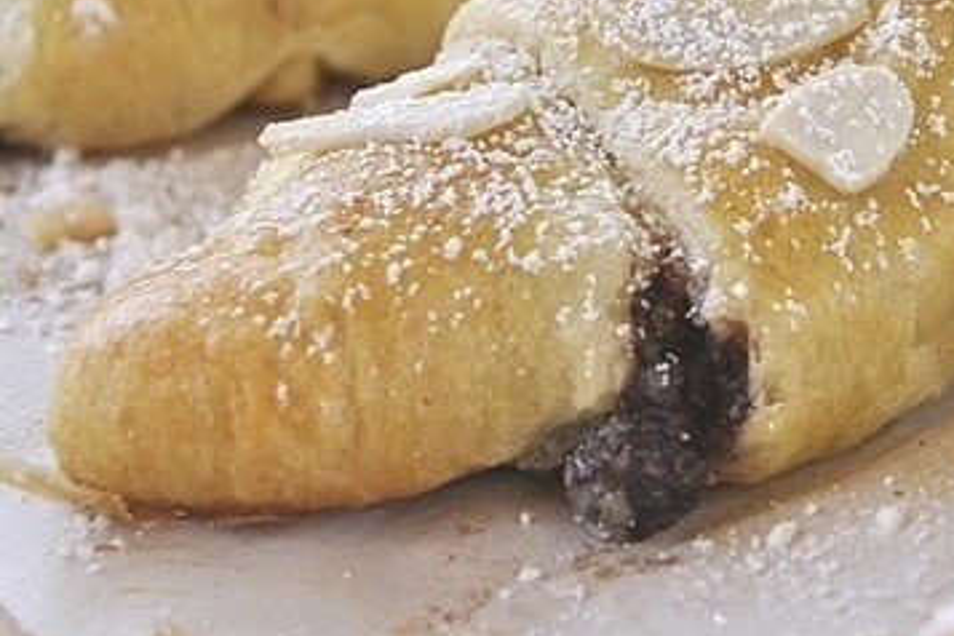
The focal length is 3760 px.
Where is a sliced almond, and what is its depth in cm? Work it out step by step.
Pixel: (725, 12)
Endpoints: (594, 22), (864, 6)
Size in the image = √((864 − 594)² + (22 − 6)²) = 270 px
Physical size ≈ 2.2 cm
Distance = focal length × physical size / size in the image = 3760 × 2.2 / 270 = 30.6 cm
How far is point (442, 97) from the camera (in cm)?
29.7
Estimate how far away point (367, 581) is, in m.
0.278
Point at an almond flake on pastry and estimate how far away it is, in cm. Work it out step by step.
Pixel: (404, 121)
Endpoints: (263, 142), (530, 100)
Size in the image = √((530 − 263)² + (142 − 100)²) = 270 px
Physical size ≈ 2.1 cm
Distance = focal length × physical size / size in the image = 3760 × 2.1 / 270 = 29.2 cm
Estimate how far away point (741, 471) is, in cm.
28.6
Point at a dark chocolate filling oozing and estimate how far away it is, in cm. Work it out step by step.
Pixel: (661, 418)
Endpoints: (613, 541), (688, 279)
Size in the image = √((688 − 613)² + (541 − 279)²) = 273 px
Physical size ≈ 2.1 cm
Distance = focal length × physical size / size in the image = 3760 × 2.1 / 273 = 28.9 cm
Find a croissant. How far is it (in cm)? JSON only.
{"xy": [674, 204], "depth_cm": 28.8}
